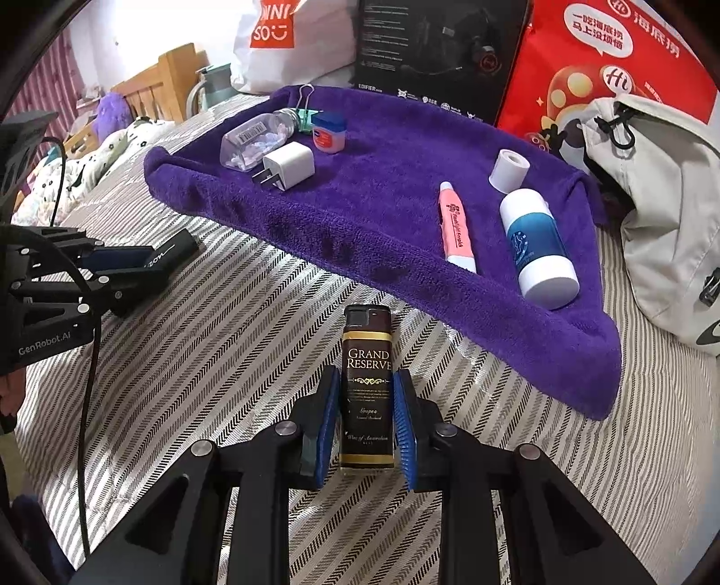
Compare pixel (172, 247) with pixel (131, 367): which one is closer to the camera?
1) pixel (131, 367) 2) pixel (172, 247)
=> 1) pixel (131, 367)
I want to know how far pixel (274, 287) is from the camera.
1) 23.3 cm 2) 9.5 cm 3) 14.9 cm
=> 3) 14.9 cm
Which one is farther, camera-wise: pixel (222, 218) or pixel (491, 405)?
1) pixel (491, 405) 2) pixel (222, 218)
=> 2) pixel (222, 218)
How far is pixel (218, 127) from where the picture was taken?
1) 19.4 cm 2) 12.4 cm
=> 1) 19.4 cm
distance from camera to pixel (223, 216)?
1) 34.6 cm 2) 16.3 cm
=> 2) 16.3 cm
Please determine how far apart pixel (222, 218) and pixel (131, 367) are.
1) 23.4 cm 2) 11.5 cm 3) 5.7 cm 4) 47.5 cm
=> 2) 11.5 cm
